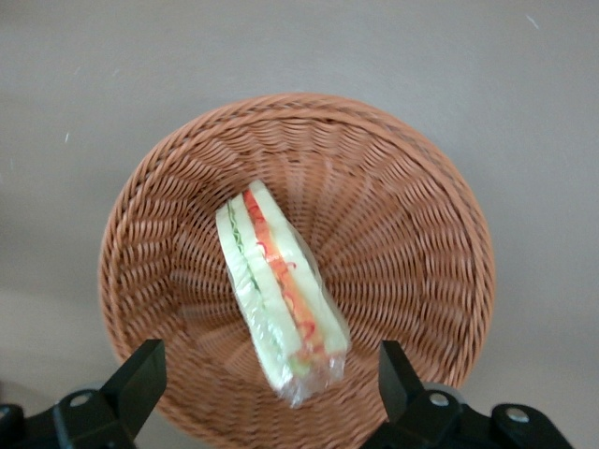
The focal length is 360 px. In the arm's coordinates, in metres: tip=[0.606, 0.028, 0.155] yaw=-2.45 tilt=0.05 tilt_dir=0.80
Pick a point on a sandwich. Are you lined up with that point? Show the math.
Sandwich: pixel (280, 290)
Going straight down, the gripper lands at: (285, 303)
Error right in the picture ≈ -0.003 m
Error up in the picture ≈ 0.005 m
Picture right, in the arm's axes = (cos(yaw), sin(yaw)) = (cos(-2.45), sin(-2.45)) = (-0.770, -0.638)
Picture up, in the arm's axes = (-sin(yaw), cos(yaw)) = (0.638, -0.770)
Move = error right × picture right + error up × picture up = -0.003 × (-0.770, -0.638) + 0.005 × (0.638, -0.770) = (0.005, -0.002) m
Goal = tip + move = (0.606, 0.028) + (0.005, -0.002) = (0.611, 0.026) m
Length of the move = √(0.005² + (-0.002)²) = 0.005 m
Lined up (within 0.02 m)? 0.005 < 0.02, so yes
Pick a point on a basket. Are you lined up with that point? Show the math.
Basket: pixel (421, 234)
Going straight down, the gripper lands at: (285, 303)
Error right in the picture ≈ 0.103 m
Error up in the picture ≈ 0.025 m
Picture right, in the arm's axes = (cos(yaw), sin(yaw)) = (cos(-2.45), sin(-2.45)) = (-0.770, -0.638)
Picture up, in the arm's axes = (-sin(yaw), cos(yaw)) = (0.638, -0.770)
Move = error right × picture right + error up × picture up = 0.103 × (-0.770, -0.638) + 0.025 × (0.638, -0.770) = (-0.063, -0.085) m
Goal = tip + move = (0.606, 0.028) + (-0.063, -0.085) = (0.543, -0.057) m
Length of the move = √((-0.063)² + (-0.085)²) = 0.106 m
Lined up (within 0.02 m)? 0.106 ≥ 0.02, so no
